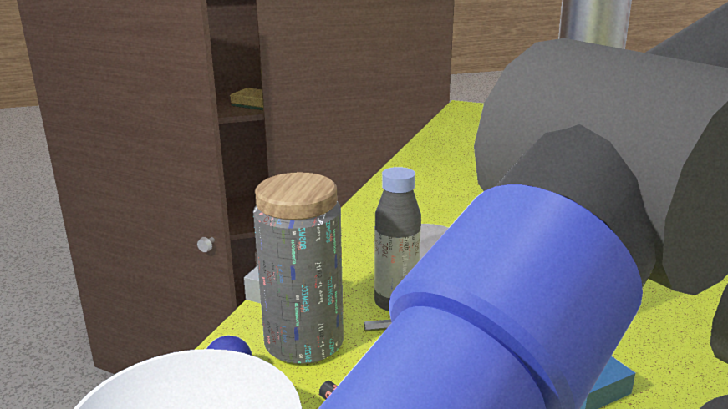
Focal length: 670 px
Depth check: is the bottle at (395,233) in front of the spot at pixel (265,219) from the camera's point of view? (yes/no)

No.

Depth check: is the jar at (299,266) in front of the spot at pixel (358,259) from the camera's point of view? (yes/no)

Yes.

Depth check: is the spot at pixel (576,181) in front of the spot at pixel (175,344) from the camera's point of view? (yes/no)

Yes.

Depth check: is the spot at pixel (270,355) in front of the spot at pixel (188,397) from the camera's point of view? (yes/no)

No.

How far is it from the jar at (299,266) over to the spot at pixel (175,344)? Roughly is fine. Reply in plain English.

The jar at (299,266) and the spot at pixel (175,344) sit about 38 in from each other.

